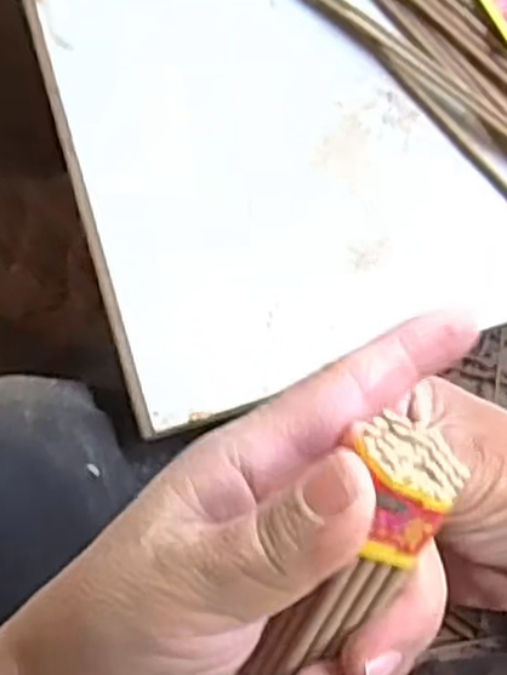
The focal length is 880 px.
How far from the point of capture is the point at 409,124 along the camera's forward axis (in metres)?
0.45

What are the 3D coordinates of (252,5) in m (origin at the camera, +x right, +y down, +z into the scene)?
(0.004, -0.164, 0.485)

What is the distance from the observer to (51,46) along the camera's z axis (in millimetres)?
494

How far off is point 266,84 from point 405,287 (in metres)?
0.13

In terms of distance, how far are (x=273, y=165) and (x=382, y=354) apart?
252mm

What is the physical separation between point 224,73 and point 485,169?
14.0 cm

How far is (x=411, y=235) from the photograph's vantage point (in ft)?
1.41

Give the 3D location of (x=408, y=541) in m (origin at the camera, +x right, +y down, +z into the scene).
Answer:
(0.033, 0.044, 0.182)

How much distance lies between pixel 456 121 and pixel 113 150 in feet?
0.55

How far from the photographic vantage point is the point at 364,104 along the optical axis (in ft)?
1.50

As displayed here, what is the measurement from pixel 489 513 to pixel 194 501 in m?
0.09

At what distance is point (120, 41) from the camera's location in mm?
489

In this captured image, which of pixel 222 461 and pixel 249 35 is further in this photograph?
pixel 249 35

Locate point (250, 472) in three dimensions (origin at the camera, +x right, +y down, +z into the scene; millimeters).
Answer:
(0, 32, 208)

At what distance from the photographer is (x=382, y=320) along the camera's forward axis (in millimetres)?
418

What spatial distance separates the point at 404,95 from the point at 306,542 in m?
0.33

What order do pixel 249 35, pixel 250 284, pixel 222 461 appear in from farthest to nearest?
pixel 249 35 > pixel 250 284 > pixel 222 461

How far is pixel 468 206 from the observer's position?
0.43 m

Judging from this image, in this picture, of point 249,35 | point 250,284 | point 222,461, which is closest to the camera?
point 222,461

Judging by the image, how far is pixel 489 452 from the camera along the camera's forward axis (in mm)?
241

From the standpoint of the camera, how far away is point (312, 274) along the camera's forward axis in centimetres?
43.4
